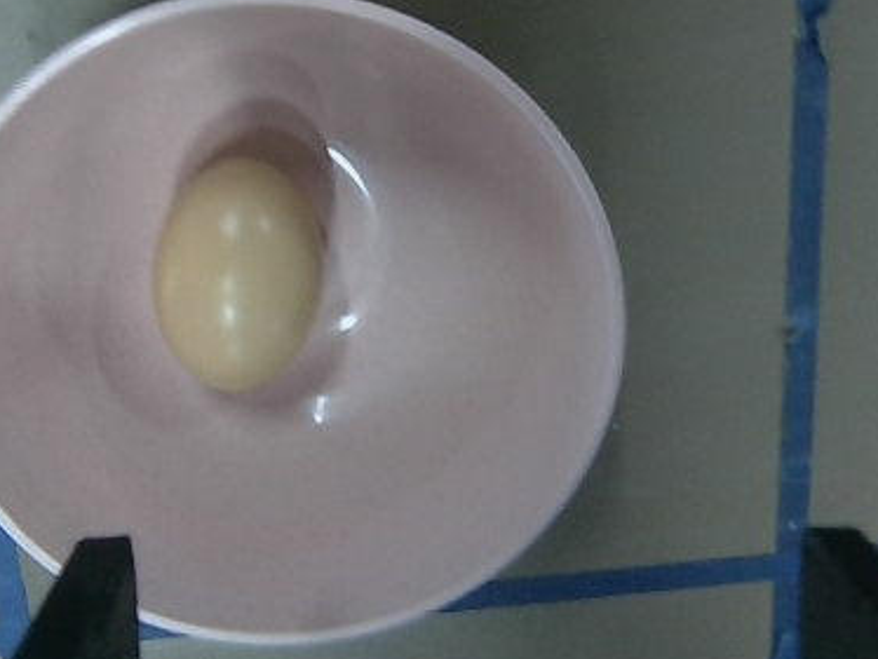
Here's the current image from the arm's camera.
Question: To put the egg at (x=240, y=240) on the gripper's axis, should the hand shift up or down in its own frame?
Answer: Up.

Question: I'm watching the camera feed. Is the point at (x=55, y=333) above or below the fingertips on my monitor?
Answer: Above.

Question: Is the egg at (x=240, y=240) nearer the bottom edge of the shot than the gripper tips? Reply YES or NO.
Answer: NO.

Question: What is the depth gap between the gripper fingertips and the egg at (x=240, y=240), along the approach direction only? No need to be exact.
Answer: Approximately 10 cm.

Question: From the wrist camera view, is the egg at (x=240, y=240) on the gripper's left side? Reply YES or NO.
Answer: YES.

